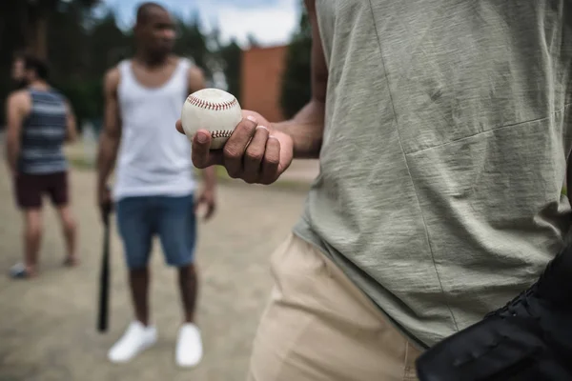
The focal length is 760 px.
Input: Across, is the white sneaker located at (x=132, y=342) bigger than 0.94 feet?
Output: nope
Input: How big is the white sneaker located at (x=132, y=342) along its longest side? Use feet. Roughly is fine. Don't use digits.
Output: one foot
Input: what is distance of the baseball bat to the camera
Use feet. Roughly is fine. Don't use digits.
Output: fourteen feet
